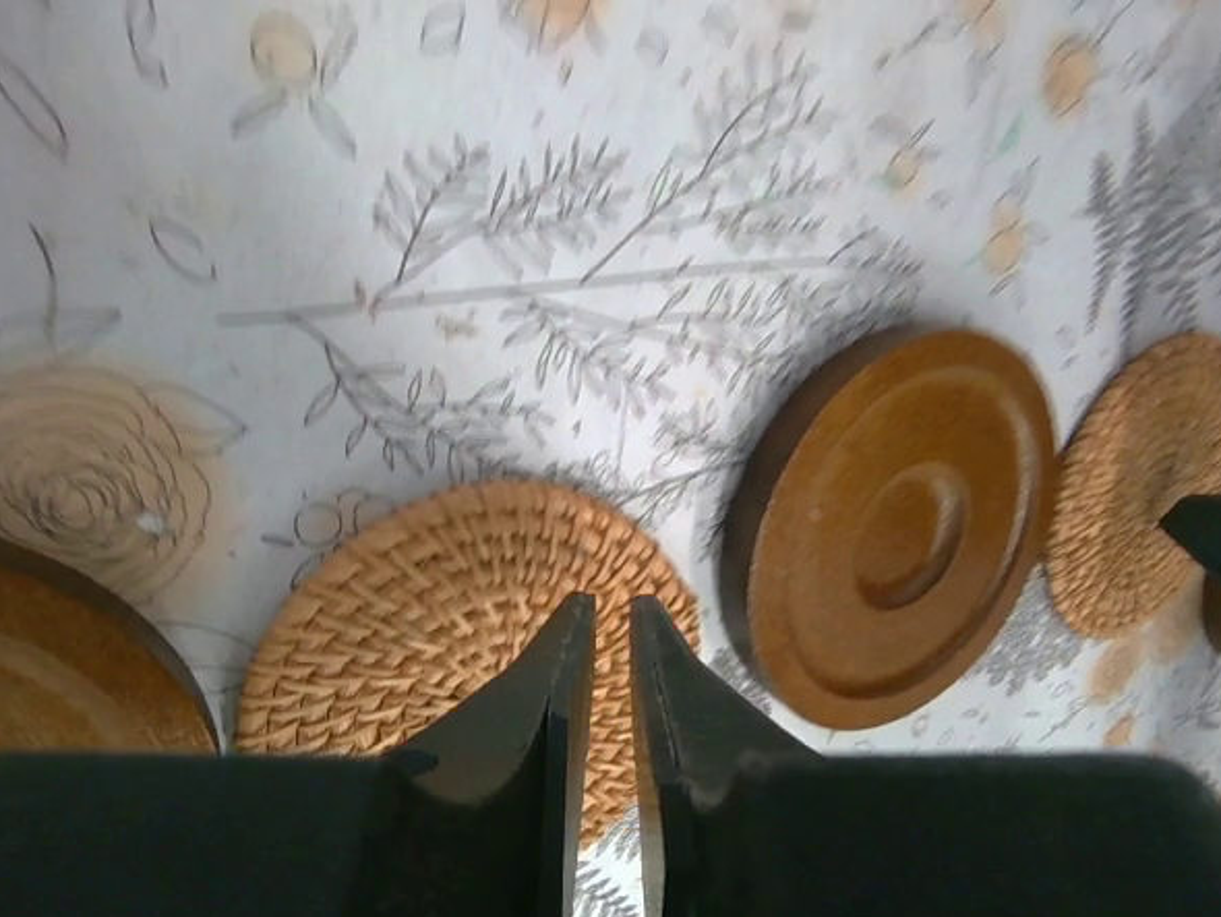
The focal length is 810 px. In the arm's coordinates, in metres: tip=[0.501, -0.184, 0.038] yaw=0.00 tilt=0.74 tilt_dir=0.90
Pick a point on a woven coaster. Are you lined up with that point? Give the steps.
Woven coaster: at (1164, 435)
Spot straight below the gripper: (565, 575)
Offset right in the image ≈ 0.214 m
Offset up in the image ≈ 0.005 m
Image right, in the arm's axes = (cos(yaw), sin(yaw)) = (cos(0.00), sin(0.00)) = (1.000, 0.000)
Image up, in the arm's axes = (-sin(yaw), cos(yaw)) = (0.000, 1.000)
Move = offset right × image right + offset up × image up = 0.214 × (1.000, 0.000) + 0.005 × (0.000, 1.000) = (0.214, 0.005) m
Goal = tip + move = (0.501, -0.184) + (0.214, 0.005) = (0.715, -0.179) m
Distance to move = √(0.214² + 0.005²) = 0.214 m
Lined up (within 0.02 m)? 0.214 ≥ 0.02, so no
